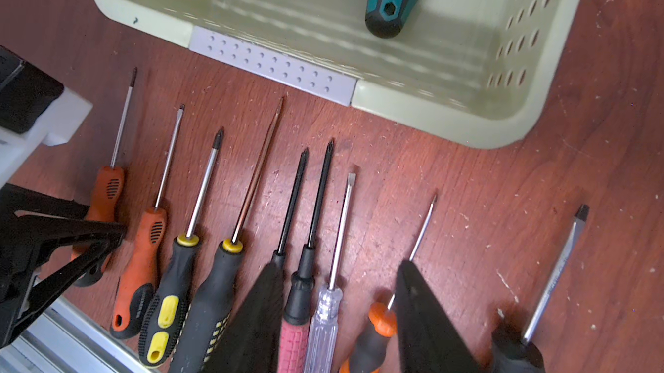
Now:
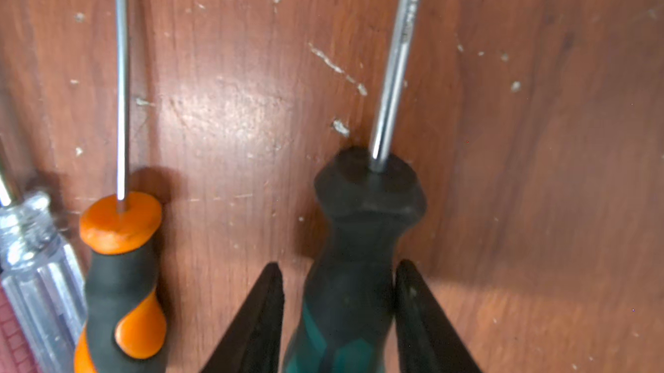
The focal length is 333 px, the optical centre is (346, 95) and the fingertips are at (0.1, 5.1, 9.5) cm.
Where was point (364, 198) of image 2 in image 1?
[516, 356]
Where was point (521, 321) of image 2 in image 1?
out of view
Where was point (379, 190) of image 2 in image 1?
[522, 355]
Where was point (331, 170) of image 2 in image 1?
[503, 334]
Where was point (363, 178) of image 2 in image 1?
[518, 345]
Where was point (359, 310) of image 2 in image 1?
out of view
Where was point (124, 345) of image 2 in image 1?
out of view
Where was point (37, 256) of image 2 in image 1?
[329, 320]
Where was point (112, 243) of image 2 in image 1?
[383, 329]
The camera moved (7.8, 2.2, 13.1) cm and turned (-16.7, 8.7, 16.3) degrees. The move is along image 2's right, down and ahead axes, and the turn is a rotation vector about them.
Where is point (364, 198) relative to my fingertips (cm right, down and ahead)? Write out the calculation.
Match in image 1: (516, 356)
Lens distortion: small
With the camera's turn undone = (516, 356) rotated by (16.7, -8.7, -16.3) degrees = (479, 177)
Parallax in x = 479 - 364 = 115 px
Pixels from centre = 479 - 346 = 133 px
Depth = (focal length * move right - pixels from centre * move ahead) / parallax = (333 * 7.8 - 133 * 13.1) / 115 = (2597.4 - 1742.3) / 115 = 855.1 / 115 = 7.4 cm
Right of the camera = (x - centre x) * depth / focal length = (364 - 346) * 7.4 / 333 = 0.4 cm
Down from the camera = (y - centre y) * depth / focal length = (198 - 95) * 7.4 / 333 = 2.3 cm
Offset = (right, down, depth) - fingertips = (0.4, 2.3, 7.4) - (0.1, 5.1, 9.5) = (0.3, -2.8, -2.1) cm
If I closed now, would that point be between the fingertips? no
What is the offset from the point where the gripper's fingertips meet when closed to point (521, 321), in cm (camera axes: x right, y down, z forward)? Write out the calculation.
Match in image 1: out of view, so can't triangulate
Estimated depth ≈ 10.7 cm
Right of the camera ≈ 5.6 cm
Down from the camera ≈ 6.8 cm
Offset = (right, down, depth) - fingertips = (5.6, 6.8, 10.7) - (0.1, 5.1, 9.5) = (5.5, 1.7, 1.2) cm
If I closed now, would that point be between the fingertips? no
